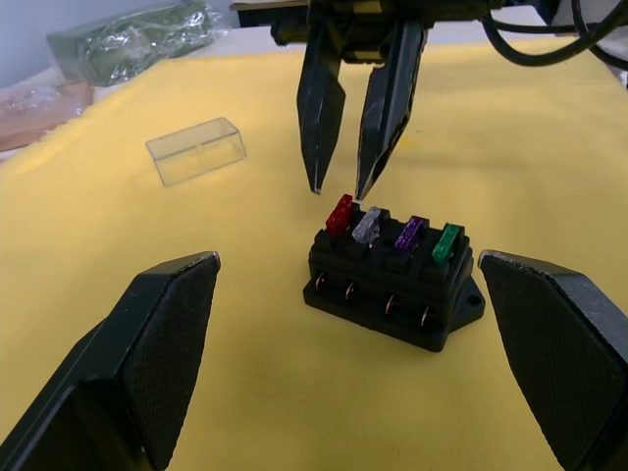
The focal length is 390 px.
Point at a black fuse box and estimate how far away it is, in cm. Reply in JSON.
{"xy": [395, 293], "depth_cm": 15.4}
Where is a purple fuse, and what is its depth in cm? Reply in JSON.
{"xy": [406, 240], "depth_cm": 15.5}
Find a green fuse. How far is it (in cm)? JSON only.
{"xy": [442, 252], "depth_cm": 14.7}
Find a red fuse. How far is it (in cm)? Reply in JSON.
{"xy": [339, 220], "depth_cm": 16.5}
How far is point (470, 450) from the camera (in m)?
0.119
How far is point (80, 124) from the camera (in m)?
0.394
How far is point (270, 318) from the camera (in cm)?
17.4
